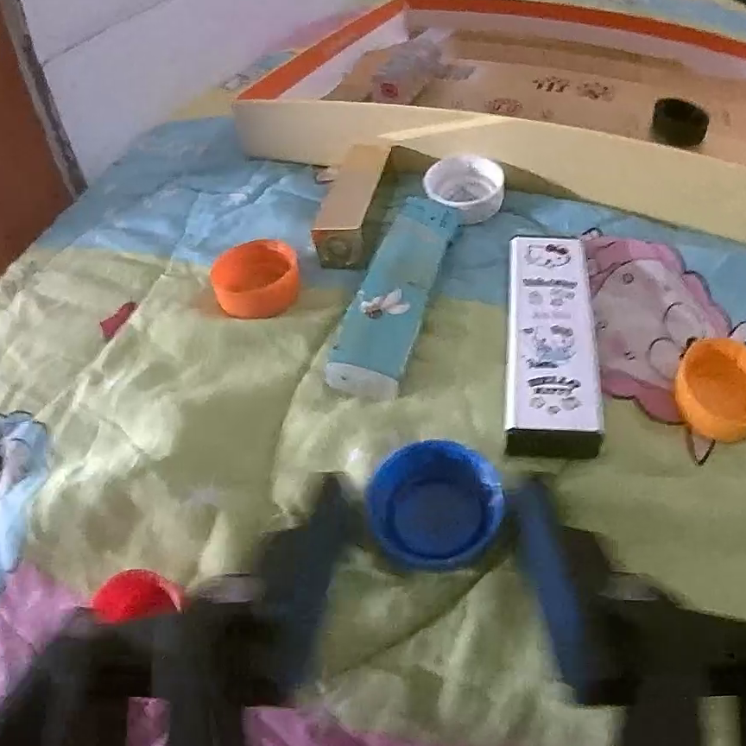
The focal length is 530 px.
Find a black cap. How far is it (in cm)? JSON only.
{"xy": [680, 121], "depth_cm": 24.3}
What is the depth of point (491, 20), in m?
0.354
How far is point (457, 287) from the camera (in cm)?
17.7
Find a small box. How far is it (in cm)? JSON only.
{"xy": [404, 73], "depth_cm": 26.0}
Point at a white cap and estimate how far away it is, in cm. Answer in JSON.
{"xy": [464, 187], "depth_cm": 20.2}
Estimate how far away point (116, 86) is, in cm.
26.0
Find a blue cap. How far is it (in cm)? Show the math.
Position in the image: (434, 514)
Edge pixels: (435, 439), (435, 572)
Span in pixels = 572 - 439 = 133 px
Real span ≈ 3.1 cm
Depth = focal length · real span / span in pixels = 530 · 3.1 / 133 = 12.4 cm
